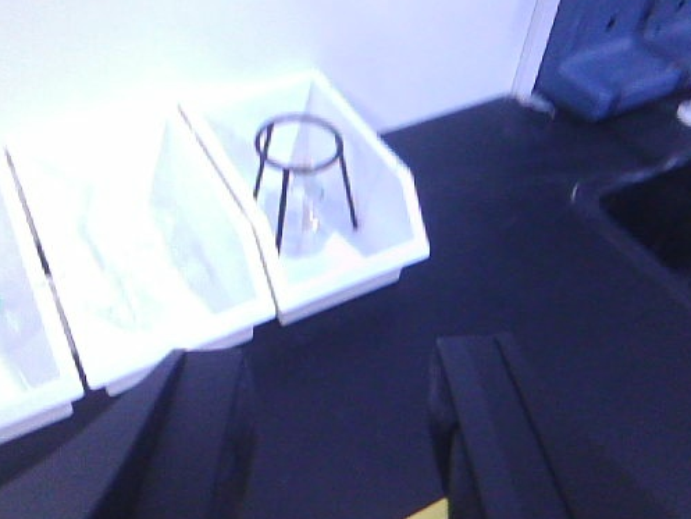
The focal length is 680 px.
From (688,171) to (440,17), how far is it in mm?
372

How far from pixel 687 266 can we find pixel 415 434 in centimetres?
58.3

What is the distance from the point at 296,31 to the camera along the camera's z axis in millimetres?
677

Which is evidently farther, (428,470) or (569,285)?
(569,285)

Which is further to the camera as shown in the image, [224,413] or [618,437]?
[618,437]

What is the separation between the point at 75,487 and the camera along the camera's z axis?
3.05 inches

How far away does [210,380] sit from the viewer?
0.107m

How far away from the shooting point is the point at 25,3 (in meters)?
0.529

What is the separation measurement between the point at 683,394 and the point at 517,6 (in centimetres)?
47.3

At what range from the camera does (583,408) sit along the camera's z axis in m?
0.602

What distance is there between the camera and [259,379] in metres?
0.596

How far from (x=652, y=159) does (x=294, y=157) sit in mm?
463

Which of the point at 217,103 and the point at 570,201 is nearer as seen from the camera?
the point at 217,103

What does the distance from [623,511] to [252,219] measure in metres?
0.507

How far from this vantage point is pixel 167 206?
69.3 centimetres

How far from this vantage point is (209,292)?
64.0cm

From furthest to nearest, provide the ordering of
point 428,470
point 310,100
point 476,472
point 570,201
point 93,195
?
point 570,201 → point 310,100 → point 93,195 → point 428,470 → point 476,472

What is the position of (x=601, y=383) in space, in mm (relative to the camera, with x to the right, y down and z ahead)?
(226, 109, 622)

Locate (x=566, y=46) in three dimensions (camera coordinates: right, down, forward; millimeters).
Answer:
(283, -272, 869)

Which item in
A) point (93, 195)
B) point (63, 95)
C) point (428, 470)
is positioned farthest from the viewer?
point (93, 195)

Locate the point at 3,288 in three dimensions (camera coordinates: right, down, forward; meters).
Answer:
(-0.282, 0.024, 0.572)

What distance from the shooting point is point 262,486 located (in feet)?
1.746

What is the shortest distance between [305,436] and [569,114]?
562 millimetres
